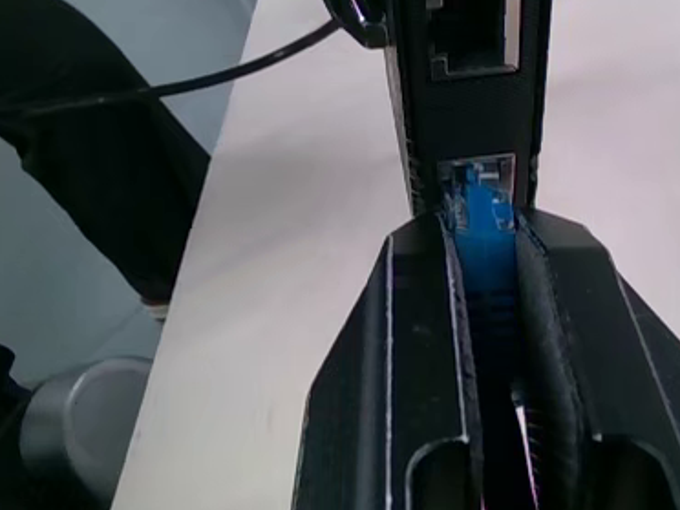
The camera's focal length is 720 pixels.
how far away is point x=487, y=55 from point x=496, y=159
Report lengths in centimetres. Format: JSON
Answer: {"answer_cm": 1.6}
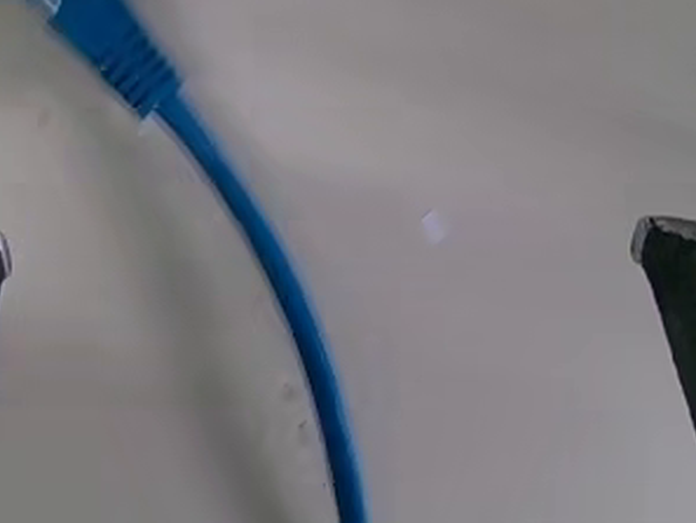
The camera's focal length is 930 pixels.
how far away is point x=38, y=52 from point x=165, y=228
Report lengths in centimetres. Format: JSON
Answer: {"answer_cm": 3.1}
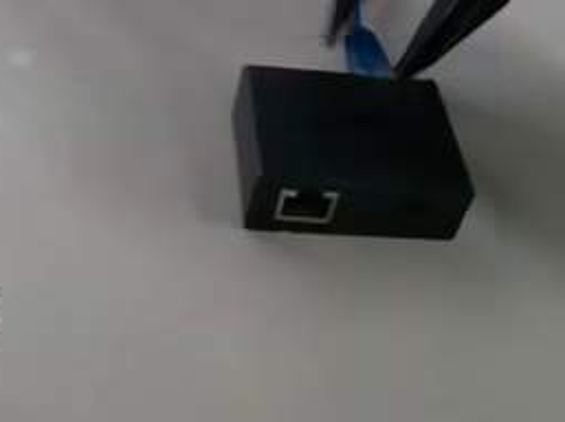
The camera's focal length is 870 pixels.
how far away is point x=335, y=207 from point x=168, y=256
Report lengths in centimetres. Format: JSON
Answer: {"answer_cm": 4.3}
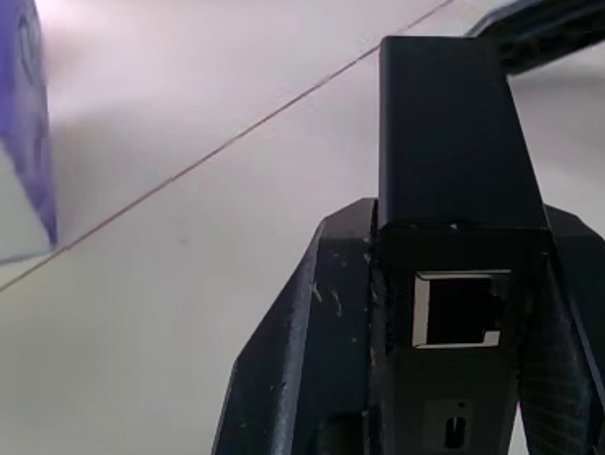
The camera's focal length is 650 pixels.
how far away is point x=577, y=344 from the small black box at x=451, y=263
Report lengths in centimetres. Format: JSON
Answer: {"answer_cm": 1.7}
